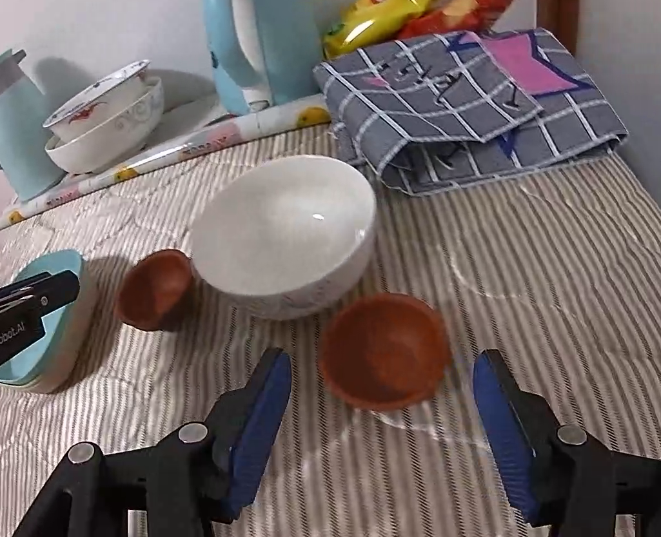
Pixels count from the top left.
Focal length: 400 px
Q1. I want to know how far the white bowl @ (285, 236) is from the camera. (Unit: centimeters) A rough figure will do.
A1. approximately 29 cm

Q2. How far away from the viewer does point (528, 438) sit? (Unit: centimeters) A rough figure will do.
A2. approximately 7 cm

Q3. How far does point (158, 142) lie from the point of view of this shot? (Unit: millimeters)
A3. approximately 490 mm

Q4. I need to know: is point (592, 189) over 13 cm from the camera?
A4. yes

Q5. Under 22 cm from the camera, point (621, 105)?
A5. no

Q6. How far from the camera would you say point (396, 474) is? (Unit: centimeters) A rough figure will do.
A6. approximately 19 cm

